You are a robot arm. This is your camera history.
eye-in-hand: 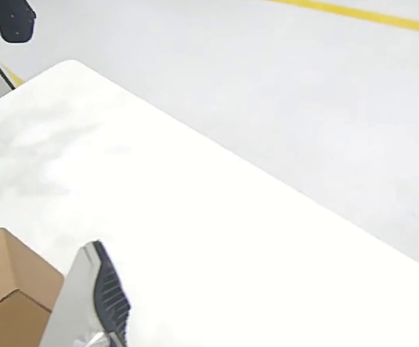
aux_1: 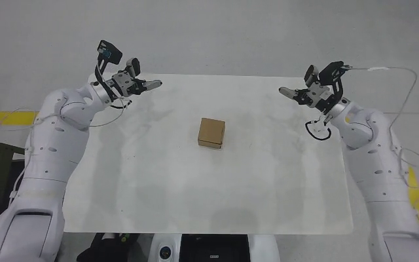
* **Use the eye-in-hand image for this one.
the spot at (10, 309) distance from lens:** 30.8 centimetres.
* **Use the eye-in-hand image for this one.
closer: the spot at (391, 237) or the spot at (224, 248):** The spot at (224, 248).
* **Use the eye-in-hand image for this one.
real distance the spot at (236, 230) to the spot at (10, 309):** 18.7 centimetres.
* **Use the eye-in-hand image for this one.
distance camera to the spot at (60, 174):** 53.4 centimetres.
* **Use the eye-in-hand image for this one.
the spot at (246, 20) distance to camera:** 216.4 centimetres.
